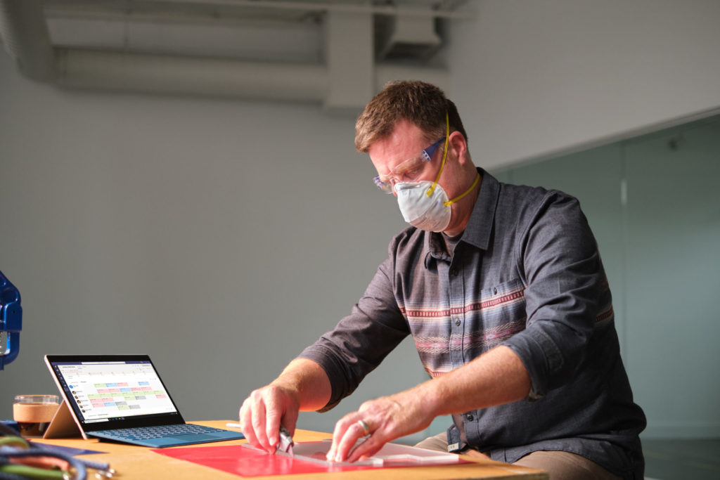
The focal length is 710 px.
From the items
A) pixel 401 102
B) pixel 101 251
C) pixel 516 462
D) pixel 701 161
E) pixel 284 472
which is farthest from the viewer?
pixel 101 251

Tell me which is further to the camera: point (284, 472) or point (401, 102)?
point (401, 102)

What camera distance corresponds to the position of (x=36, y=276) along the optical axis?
5.82 meters

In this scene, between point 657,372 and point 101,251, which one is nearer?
point 657,372

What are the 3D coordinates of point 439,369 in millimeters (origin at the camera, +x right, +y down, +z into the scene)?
(216, 350, 1931)

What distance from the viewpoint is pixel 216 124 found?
6281 millimetres

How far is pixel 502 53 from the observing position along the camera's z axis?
18.8 ft

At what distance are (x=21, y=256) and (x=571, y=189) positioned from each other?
14.2 ft

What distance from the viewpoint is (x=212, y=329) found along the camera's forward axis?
616cm

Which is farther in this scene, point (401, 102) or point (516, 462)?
point (401, 102)

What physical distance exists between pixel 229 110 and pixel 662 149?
12.1 ft

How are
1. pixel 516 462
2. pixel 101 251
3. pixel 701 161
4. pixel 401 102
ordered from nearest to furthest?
pixel 516 462, pixel 401 102, pixel 701 161, pixel 101 251

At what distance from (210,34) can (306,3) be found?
96 centimetres

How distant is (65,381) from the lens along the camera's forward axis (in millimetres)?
1746

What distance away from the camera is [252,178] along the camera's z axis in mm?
6336

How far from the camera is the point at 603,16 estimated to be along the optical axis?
4.56m

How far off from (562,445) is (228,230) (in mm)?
4955

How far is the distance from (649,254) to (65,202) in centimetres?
451

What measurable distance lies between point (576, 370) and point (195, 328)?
506cm

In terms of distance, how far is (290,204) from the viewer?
6.40 m

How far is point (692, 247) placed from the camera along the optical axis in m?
3.94

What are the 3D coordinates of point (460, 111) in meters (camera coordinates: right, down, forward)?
(0.88, -1.13, 6.27)

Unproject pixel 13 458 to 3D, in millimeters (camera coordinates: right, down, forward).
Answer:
(-478, 301, 982)
